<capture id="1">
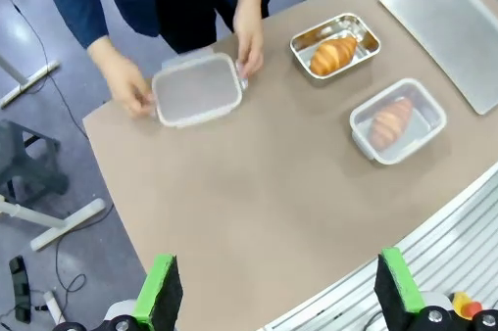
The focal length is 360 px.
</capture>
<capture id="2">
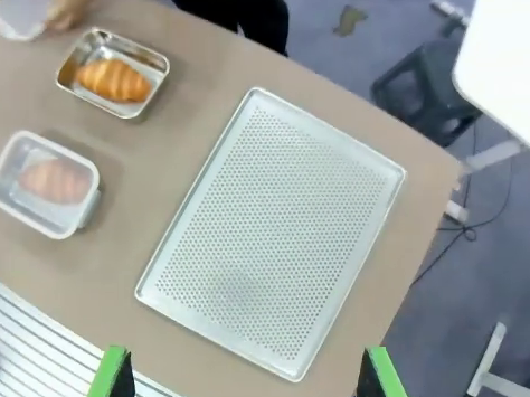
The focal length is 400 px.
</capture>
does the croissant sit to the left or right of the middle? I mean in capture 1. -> right
